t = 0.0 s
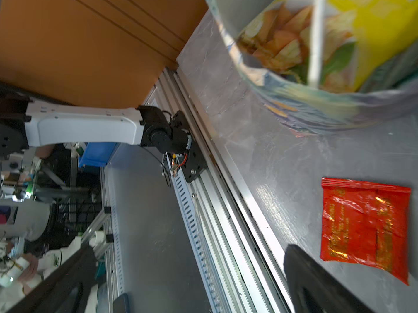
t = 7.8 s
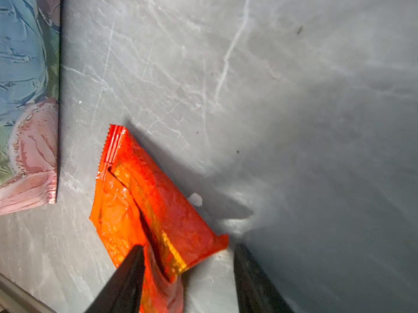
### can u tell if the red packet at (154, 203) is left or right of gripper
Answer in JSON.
{"result": "left"}

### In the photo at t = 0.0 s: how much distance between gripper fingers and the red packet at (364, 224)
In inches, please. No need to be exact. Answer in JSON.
{"result_in": 10}

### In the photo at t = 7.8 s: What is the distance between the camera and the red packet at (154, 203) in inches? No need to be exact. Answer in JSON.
{"result_in": 4}

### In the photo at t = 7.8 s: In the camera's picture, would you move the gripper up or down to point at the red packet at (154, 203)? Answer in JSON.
{"result": "up"}

